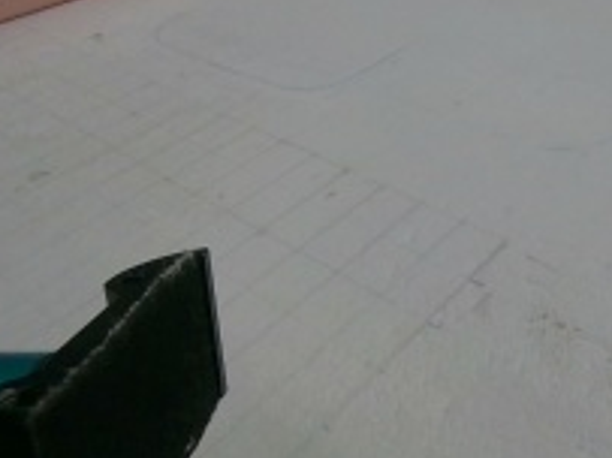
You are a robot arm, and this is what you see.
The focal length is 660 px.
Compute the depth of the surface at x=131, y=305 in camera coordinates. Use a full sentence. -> From the lens, the surface at x=131, y=305 is about 0.081 meters away.
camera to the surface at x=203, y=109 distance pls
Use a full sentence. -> Along the camera's viewing axis, the surface at x=203, y=109 is 0.332 meters out.
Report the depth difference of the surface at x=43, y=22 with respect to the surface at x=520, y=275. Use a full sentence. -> Compared with the surface at x=520, y=275, the surface at x=43, y=22 is farther from the lens by 0.227 meters.
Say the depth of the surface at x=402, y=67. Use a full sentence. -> The surface at x=402, y=67 appears at a camera distance of 0.342 meters.
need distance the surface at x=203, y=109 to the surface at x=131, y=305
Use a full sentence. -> The segment joining the surface at x=203, y=109 and the surface at x=131, y=305 has a length of 0.261 meters.
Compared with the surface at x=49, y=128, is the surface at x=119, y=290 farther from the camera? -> No
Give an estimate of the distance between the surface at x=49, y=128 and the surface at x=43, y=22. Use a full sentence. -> As the crow flies, the surface at x=49, y=128 to the surface at x=43, y=22 is 0.136 meters.
